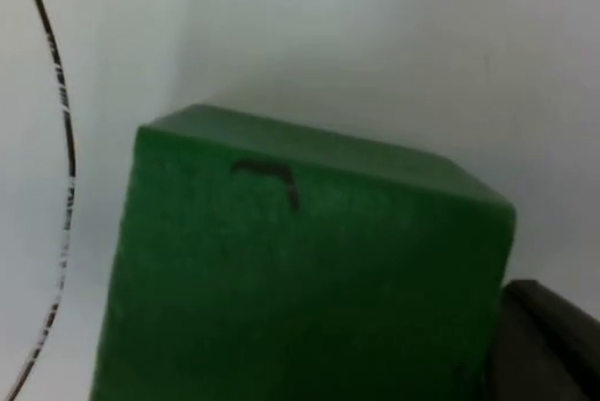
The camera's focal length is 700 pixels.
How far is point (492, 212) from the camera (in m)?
0.091
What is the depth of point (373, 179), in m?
0.092
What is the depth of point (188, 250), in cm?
9.5
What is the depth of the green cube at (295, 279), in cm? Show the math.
Real span ≈ 5.0 cm
Edge pixels: (117, 247), (494, 315)
Span in pixels = √((494 − 117)² + (315 − 247)²) = 383 px
Distance = focal length × real span / span in pixels = 700 × 5.0 / 383 = 9.1 cm
